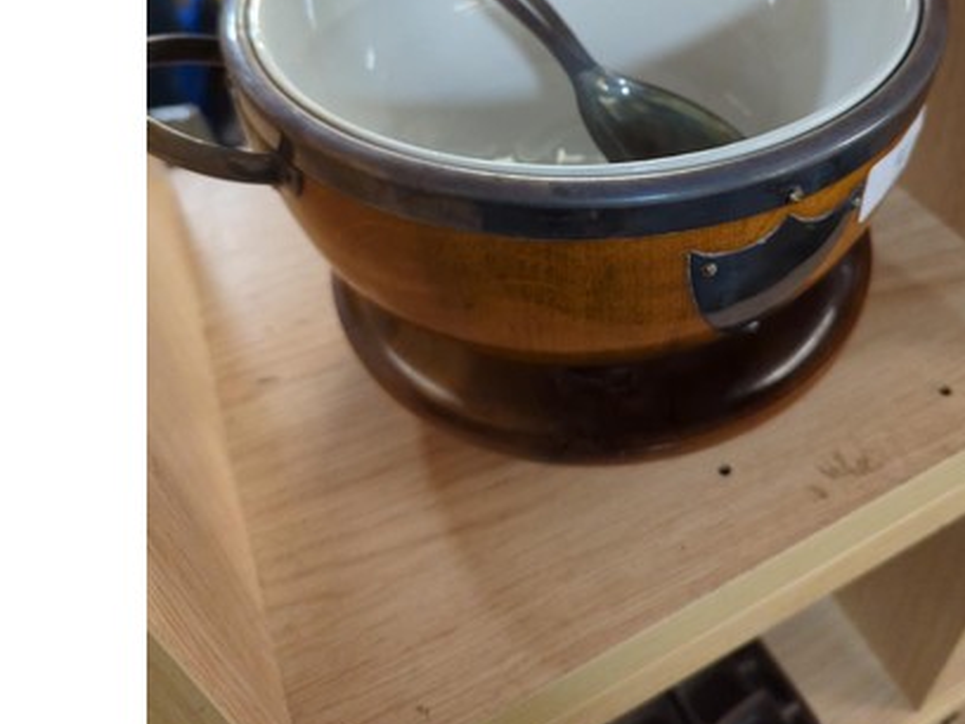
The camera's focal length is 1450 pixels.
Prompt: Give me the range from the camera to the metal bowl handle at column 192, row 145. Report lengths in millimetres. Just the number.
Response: 402

